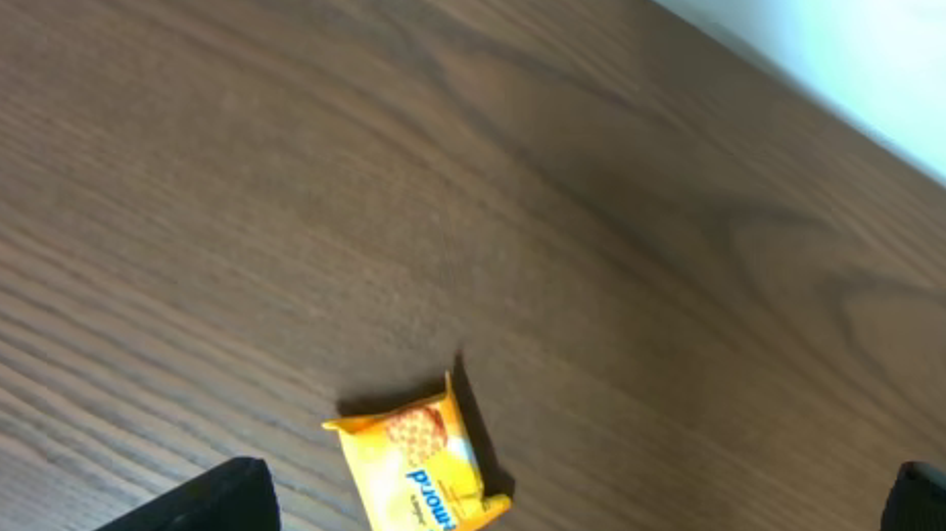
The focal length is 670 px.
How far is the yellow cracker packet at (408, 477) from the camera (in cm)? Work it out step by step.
Actual size ≈ 5.1 cm
Endpoints: (361, 498), (472, 450)
Size in the image = √((472 - 361)² + (498 - 450)²) = 121 px
Distance from the camera = focal length · actual size / size in the image = 670 · 5.1 / 121 = 28.2 cm
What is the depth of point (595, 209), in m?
0.362
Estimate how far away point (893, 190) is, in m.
0.416
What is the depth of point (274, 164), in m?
0.322
